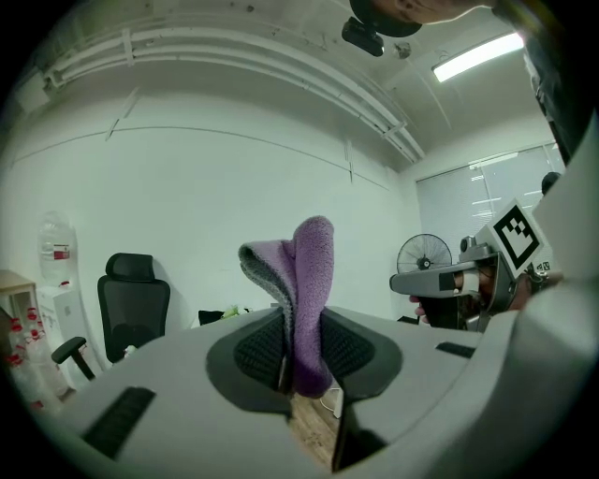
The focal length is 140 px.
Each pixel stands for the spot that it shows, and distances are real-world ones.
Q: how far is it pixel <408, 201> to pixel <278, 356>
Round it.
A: 2.8 m
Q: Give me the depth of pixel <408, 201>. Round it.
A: 2.0 m from the camera.
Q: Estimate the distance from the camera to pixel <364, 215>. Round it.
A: 1.6 m, roughly.
